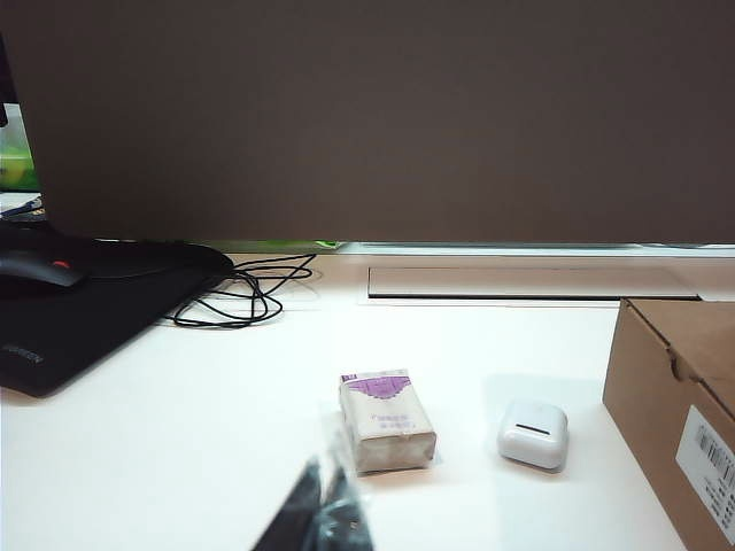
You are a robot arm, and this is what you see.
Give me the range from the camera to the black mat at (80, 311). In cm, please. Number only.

52.3

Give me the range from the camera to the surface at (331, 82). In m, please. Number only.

0.584

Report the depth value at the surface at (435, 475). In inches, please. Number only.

13.5

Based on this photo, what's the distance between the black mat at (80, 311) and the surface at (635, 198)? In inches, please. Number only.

25.3

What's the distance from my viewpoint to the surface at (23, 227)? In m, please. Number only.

0.714

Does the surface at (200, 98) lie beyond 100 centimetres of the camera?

No.

